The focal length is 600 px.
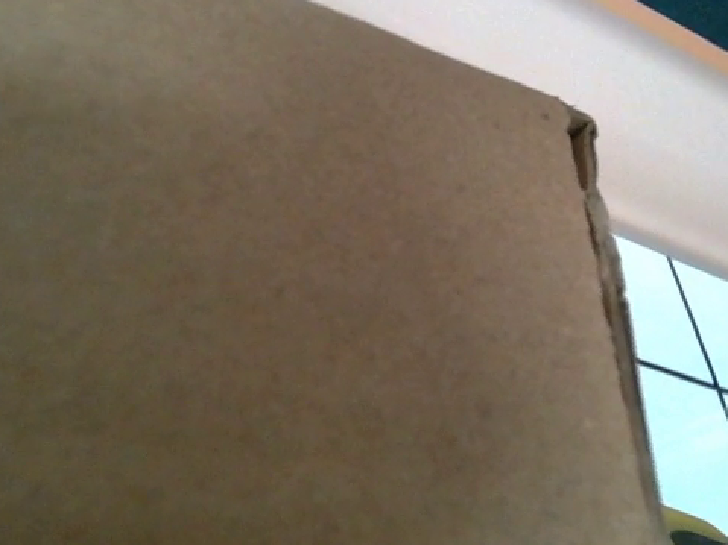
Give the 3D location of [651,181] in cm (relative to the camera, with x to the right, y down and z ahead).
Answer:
(18.8, -6.0, 38.2)

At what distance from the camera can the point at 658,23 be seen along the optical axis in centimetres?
30.9

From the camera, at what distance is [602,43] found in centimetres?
31.9

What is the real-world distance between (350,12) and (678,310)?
0.254 metres

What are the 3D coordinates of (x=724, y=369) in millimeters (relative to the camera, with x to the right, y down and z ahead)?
(203, 55, 329)

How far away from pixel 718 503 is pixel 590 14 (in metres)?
0.248

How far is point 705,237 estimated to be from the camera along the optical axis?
406mm

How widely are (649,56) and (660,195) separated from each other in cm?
10.2

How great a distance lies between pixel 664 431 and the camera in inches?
10.95

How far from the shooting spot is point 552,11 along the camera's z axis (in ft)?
1.009

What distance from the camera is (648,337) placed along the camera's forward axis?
0.318 meters

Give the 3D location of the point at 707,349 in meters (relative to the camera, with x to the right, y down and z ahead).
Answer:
(0.196, 0.044, 0.334)

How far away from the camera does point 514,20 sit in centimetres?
31.3

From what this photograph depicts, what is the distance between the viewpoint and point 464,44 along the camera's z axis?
324 millimetres

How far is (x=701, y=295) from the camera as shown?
1.209ft
